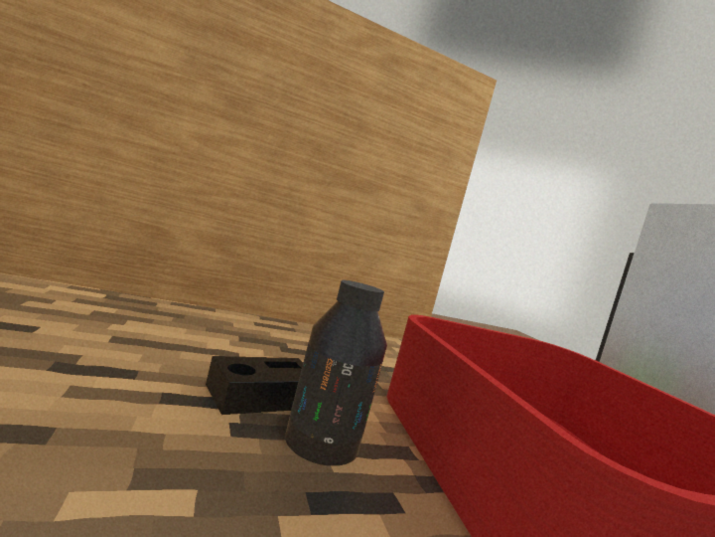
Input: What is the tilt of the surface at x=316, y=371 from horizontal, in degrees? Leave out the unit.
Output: 90
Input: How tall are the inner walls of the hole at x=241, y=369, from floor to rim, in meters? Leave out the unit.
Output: 0.008
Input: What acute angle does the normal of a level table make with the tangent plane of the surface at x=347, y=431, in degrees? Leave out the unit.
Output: 0
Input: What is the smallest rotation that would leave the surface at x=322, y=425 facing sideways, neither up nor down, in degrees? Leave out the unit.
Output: 0
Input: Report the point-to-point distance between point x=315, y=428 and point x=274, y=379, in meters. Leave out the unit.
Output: 0.064
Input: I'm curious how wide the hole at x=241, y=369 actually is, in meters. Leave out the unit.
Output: 0.021
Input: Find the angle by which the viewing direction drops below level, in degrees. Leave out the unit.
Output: 5
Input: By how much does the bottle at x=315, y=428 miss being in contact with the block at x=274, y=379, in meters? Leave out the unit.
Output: 0.018
